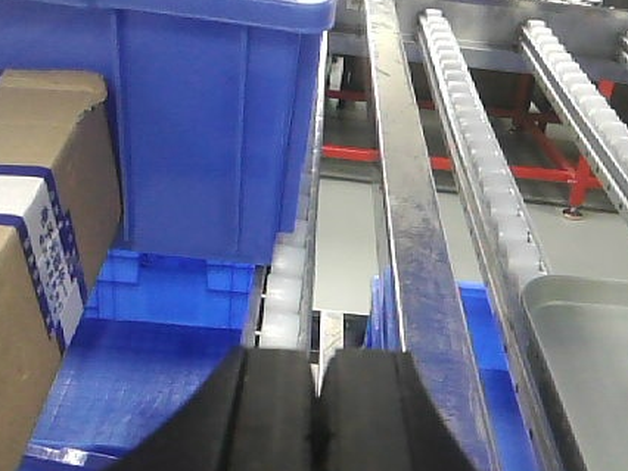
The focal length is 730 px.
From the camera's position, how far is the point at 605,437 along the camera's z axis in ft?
1.18

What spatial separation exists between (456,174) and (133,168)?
0.42 metres

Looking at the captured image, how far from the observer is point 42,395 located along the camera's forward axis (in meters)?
0.34

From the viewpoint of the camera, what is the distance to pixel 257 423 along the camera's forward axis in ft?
0.32

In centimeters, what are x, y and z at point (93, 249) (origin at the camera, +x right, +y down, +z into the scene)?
(-11.3, 0.7, 37.3)

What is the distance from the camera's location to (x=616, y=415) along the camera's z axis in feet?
1.22

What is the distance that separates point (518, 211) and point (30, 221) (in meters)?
0.38

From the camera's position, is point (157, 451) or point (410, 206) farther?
point (410, 206)

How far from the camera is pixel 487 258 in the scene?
52.8 centimetres

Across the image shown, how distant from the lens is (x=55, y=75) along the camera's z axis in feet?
1.21

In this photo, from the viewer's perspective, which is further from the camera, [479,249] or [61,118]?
[479,249]

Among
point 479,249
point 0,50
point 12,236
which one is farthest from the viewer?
point 479,249

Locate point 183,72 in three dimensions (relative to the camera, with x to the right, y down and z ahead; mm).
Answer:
(-67, -83, 371)

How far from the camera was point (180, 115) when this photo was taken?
1.264 feet

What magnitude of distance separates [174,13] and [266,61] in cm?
5.0

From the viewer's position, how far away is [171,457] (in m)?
0.08

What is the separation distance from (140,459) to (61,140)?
267 millimetres

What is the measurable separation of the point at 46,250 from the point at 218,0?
14.1 cm

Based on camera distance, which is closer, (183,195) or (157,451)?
(157,451)

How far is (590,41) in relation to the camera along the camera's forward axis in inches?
37.79

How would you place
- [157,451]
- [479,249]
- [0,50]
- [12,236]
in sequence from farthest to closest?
[479,249] → [0,50] → [12,236] → [157,451]

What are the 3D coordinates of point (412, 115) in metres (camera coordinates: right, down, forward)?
(0.091, -0.111, 0.676)

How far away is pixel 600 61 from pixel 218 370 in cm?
97.3
